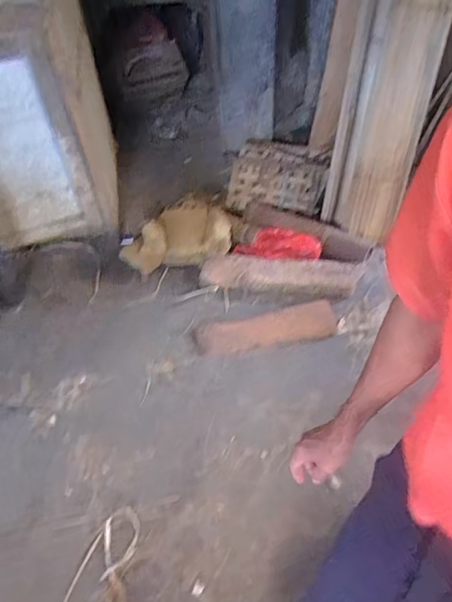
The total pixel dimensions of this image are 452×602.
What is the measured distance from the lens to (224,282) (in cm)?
148.4

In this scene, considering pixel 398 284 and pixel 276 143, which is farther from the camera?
pixel 276 143

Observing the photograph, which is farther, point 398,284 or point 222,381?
point 222,381

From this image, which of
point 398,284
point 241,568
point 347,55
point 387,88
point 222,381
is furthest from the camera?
point 347,55

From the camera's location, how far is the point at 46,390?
4.278 ft

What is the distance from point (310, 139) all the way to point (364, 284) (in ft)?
2.334

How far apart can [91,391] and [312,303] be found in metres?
0.752

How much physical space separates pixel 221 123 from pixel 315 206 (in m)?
0.583

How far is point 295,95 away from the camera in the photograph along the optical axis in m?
2.199

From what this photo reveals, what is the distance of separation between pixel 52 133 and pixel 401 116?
3.656ft

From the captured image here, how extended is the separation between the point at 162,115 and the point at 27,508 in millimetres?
1740

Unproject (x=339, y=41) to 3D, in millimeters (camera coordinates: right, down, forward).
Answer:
(427, -979, 1643)

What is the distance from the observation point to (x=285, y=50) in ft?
6.502

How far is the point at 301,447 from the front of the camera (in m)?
0.593

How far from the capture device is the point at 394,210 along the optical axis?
154.7cm

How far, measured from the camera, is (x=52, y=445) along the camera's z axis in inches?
48.11

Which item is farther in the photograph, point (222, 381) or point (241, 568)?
point (222, 381)

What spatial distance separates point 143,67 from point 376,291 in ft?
4.426

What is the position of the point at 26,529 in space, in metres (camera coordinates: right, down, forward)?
(-0.476, 0.545, 1.039)

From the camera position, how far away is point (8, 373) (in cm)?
130.7

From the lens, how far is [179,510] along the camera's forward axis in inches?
42.38

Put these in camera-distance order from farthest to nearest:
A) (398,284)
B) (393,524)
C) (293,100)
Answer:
(293,100) → (393,524) → (398,284)

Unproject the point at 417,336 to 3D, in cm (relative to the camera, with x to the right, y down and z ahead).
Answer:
(20.0, 3.7, 45.5)
